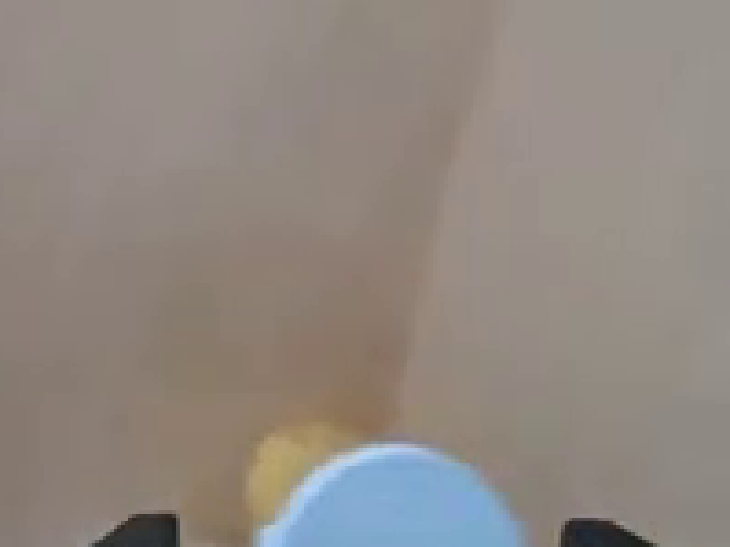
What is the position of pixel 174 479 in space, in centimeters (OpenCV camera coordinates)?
(-2.9, 3.1, 17.7)

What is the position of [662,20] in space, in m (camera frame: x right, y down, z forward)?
(0.046, -0.039, 0.194)

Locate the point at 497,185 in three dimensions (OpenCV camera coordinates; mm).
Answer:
(20, -13, 188)

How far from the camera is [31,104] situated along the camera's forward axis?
17.4 cm

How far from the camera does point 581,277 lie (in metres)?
0.191

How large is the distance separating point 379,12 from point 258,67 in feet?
0.067

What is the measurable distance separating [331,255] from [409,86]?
28 millimetres

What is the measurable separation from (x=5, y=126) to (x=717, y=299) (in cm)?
11.4

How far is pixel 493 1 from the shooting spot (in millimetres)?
189

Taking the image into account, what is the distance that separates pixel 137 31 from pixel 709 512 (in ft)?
0.387

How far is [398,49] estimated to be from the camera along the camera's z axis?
0.185 meters

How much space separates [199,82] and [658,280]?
7.9 cm

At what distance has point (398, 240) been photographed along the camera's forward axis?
0.607 ft

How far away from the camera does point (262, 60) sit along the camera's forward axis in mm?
181

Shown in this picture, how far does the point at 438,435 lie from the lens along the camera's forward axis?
18.6 cm

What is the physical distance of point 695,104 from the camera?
19.5 cm

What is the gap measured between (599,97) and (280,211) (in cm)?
5.4

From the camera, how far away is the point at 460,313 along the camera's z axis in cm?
18.7
